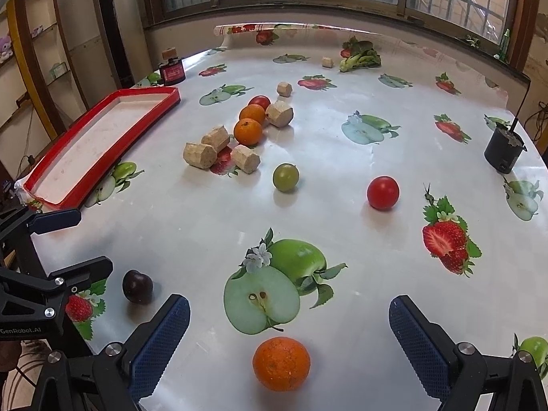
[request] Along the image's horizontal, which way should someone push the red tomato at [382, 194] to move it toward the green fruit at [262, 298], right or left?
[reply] Left.
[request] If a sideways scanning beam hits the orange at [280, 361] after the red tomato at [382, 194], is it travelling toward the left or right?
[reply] Left.
